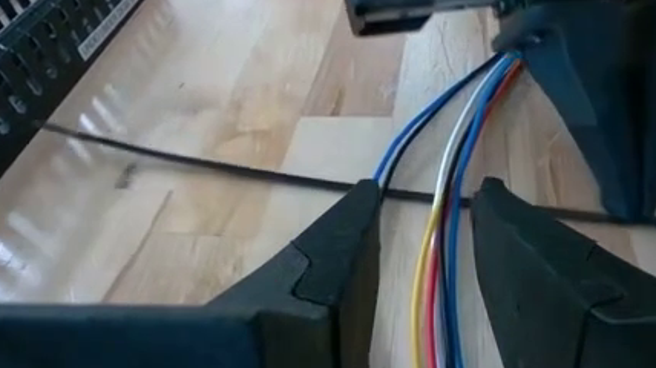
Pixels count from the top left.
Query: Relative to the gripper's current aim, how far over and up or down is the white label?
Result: Left 18.0 centimeters, up 0.5 centimeters
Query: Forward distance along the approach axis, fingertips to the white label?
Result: 22.2 centimeters
